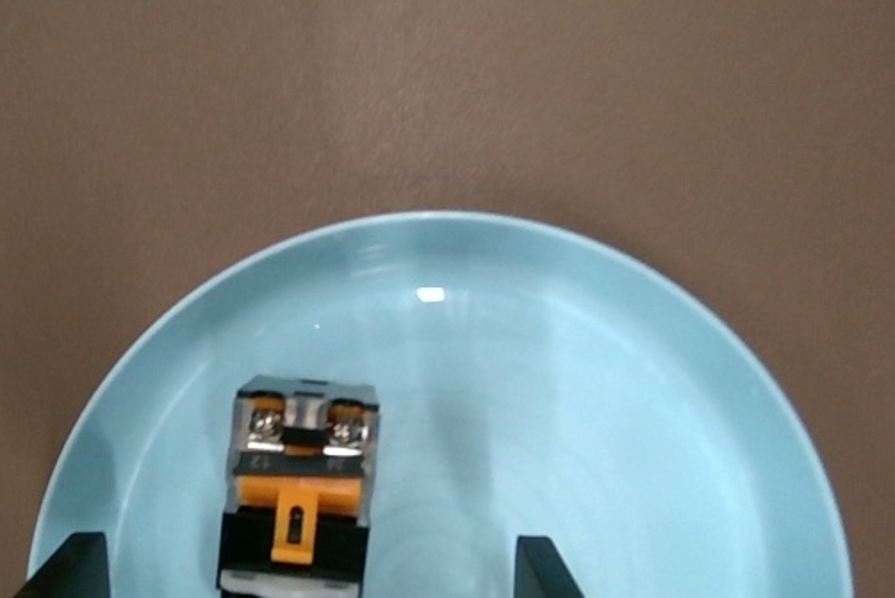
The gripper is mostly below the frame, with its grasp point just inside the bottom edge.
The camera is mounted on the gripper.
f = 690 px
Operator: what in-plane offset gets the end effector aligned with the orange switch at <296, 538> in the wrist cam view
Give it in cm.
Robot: 0.1 centimetres to the left; 1.9 centimetres up
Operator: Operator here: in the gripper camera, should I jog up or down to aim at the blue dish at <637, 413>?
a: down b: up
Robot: b
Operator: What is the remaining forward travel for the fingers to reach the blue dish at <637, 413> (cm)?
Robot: 0.6 centimetres
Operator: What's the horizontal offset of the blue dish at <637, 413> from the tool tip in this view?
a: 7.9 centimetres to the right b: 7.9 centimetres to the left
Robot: a
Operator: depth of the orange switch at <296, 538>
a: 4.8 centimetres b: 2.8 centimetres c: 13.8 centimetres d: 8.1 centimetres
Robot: c
